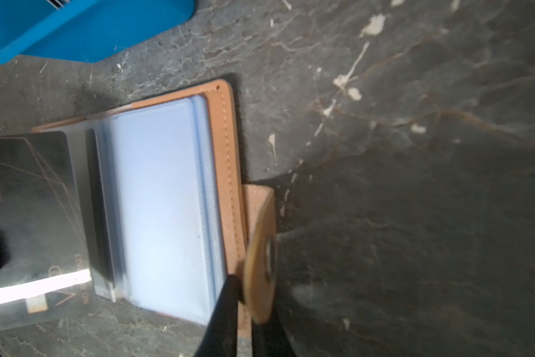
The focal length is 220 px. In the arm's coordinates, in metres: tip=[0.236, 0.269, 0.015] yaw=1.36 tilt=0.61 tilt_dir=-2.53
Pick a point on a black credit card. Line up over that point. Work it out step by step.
Black credit card: pixel (10, 200)
Where the gripper would land: (248, 279)
Error right in the picture ≈ -0.102 m
Error up in the picture ≈ 0.032 m
Picture right, in the arm's axes = (cos(yaw), sin(yaw)) = (cos(1.36), sin(1.36)) = (0.209, 0.978)
Picture up, in the arm's axes = (-sin(yaw), cos(yaw)) = (-0.978, 0.209)
Move = error right · picture right + error up · picture up = -0.102 · (0.209, 0.978) + 0.032 · (-0.978, 0.209) = (-0.053, -0.093) m
Target = tip + move = (0.236, 0.269) + (-0.053, -0.093) = (0.183, 0.176) m
Length of the move = √((-0.053)² + (-0.093)²) = 0.107 m
Lined up before moving (within 0.02 m)? 0.107 ≥ 0.02, so no
